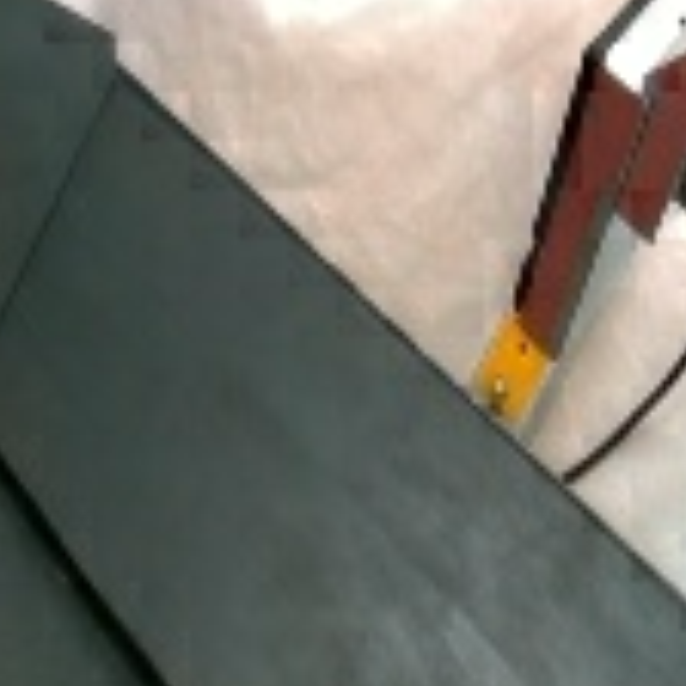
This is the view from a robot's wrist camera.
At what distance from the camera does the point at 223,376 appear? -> roughly 0.531 meters
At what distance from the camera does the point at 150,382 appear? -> roughly 0.526 meters
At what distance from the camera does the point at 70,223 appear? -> roughly 0.579 meters
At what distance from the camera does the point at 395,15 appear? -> roughly 0.647 meters
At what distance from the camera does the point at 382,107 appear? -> roughly 0.648 meters
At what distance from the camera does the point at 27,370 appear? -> roughly 0.525 meters
